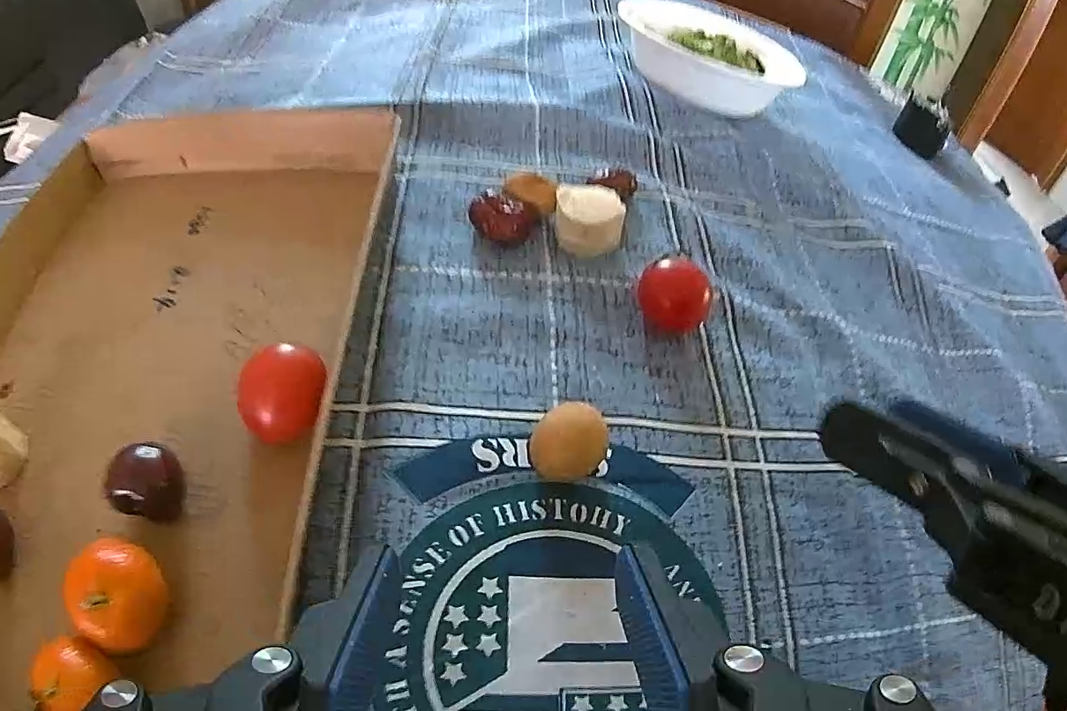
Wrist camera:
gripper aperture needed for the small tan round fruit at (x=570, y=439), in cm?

I'd say 2.7cm.

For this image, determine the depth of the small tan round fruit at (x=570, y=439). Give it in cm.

Somewhere near 17.7cm.

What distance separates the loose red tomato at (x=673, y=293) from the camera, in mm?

Roughly 211mm from the viewpoint.

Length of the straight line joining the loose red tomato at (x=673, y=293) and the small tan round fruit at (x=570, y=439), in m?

About 0.081m.

